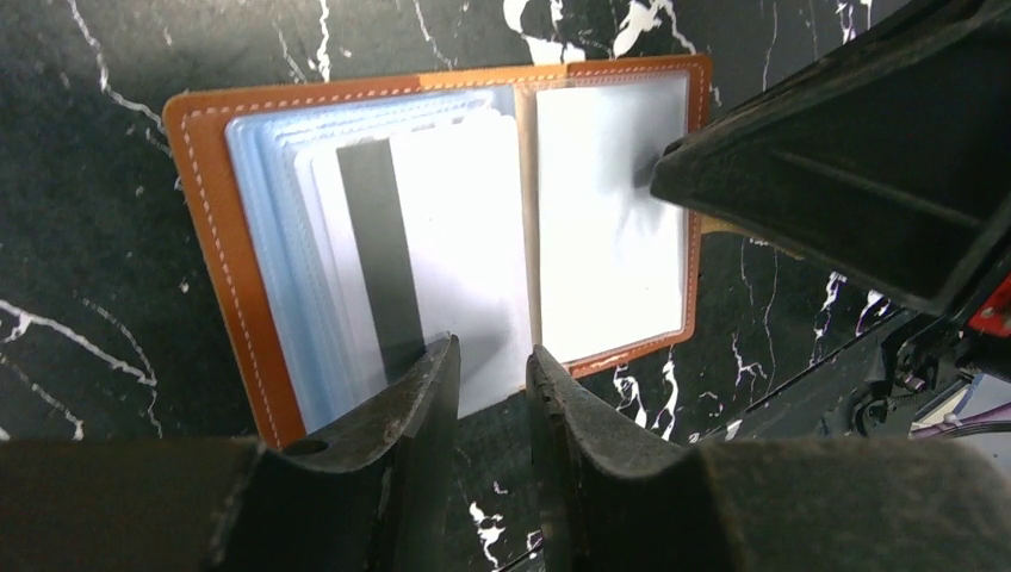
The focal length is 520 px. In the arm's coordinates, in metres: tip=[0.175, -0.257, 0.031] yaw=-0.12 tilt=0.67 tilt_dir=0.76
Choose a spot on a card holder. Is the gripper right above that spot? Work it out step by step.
Card holder: pixel (212, 238)
Spot straight below the gripper: (473, 337)
Gap right in the picture ≈ -0.065 m
Gap up in the picture ≈ 0.038 m
Picture right, in the arm's axes = (cos(yaw), sin(yaw)) = (cos(-0.12), sin(-0.12)) = (0.993, -0.120)
Picture up, in the arm's axes = (-sin(yaw), cos(yaw)) = (0.120, 0.993)
Move = gap right · picture right + gap up · picture up = -0.065 · (0.993, -0.120) + 0.038 · (0.120, 0.993) = (-0.060, 0.046) m
Target = tip + move = (0.175, -0.257) + (-0.060, 0.046) = (0.115, -0.211) m
Length of the move = √((-0.060)² + 0.046²) = 0.076 m
Lined up (within 0.02 m)? 0.076 ≥ 0.02, so no
